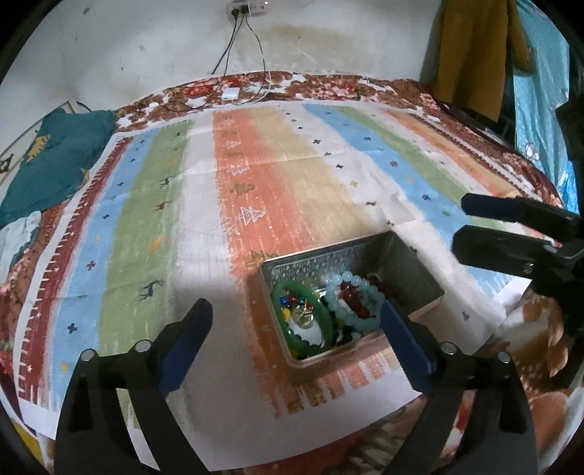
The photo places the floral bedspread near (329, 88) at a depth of 846 mm.
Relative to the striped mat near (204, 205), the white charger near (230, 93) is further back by 439 mm.
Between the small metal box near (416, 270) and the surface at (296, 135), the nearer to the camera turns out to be the small metal box near (416, 270).
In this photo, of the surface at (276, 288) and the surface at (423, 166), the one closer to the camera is the surface at (276, 288).
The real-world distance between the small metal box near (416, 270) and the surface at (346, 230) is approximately 132 mm.
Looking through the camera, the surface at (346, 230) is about 306 mm away.
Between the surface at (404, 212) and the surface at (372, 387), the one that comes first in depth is the surface at (372, 387).
